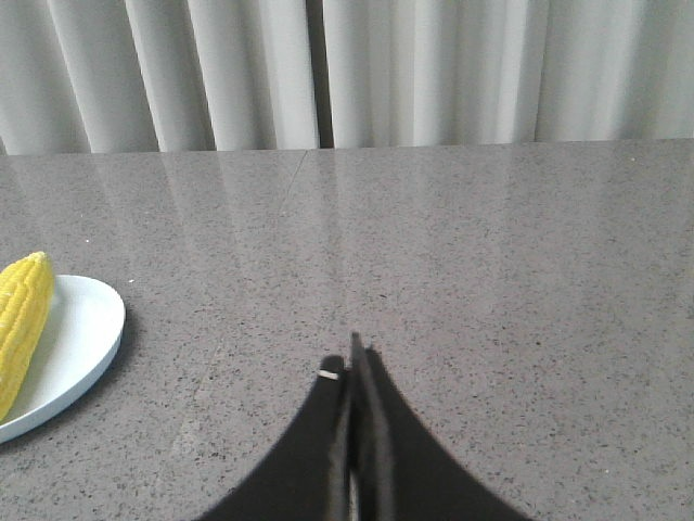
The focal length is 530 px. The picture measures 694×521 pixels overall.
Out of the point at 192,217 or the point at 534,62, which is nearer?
the point at 192,217

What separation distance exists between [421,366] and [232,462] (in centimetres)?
14.0

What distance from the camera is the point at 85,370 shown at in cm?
36.1

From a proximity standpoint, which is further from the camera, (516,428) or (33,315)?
(33,315)

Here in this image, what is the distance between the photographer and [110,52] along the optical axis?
74.9cm

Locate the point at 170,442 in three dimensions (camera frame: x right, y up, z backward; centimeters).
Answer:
(-10.6, -11.9, -33.0)

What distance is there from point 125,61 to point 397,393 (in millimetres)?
794

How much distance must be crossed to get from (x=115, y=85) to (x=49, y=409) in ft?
1.847

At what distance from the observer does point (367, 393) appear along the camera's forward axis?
0.093 meters

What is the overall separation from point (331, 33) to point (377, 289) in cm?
40.2

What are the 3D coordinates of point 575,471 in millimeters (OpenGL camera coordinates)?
(128, -123, -296)

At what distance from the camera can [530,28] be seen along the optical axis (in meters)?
0.670

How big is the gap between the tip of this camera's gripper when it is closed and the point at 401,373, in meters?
0.261

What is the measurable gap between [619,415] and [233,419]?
0.783 ft

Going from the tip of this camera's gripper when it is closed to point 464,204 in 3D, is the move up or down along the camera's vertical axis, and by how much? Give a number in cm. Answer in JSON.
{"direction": "up", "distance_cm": 7.9}

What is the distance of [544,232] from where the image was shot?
1.720 feet

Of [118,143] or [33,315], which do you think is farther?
[118,143]

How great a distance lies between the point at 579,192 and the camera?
595 mm

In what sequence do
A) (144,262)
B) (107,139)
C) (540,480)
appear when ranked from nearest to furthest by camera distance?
(540,480) → (144,262) → (107,139)

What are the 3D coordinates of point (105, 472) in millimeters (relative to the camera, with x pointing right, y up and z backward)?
(-139, -131, -314)

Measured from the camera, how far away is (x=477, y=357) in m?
0.378

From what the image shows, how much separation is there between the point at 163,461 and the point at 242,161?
49.3cm

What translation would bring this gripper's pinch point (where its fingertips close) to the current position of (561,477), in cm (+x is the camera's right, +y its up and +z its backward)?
(11.6, -9.3, -17.7)

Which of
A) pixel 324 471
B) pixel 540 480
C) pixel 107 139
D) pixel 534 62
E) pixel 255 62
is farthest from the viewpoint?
pixel 107 139

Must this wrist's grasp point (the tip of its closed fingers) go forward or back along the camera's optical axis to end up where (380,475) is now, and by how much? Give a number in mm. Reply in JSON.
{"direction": "back", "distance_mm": 46}

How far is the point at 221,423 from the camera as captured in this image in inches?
13.37

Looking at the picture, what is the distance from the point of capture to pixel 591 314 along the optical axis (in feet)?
1.350
